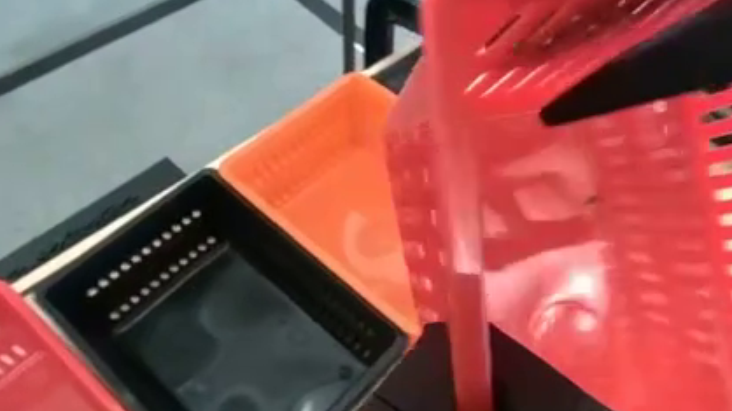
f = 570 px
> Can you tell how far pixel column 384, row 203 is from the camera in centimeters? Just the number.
37.9
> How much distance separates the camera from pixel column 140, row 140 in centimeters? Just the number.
162.5
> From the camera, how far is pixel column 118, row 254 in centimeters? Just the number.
31.5
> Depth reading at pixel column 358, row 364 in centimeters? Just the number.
31.3
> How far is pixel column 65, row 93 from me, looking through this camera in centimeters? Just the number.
173.4
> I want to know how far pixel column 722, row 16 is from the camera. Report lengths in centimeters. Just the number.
8.3
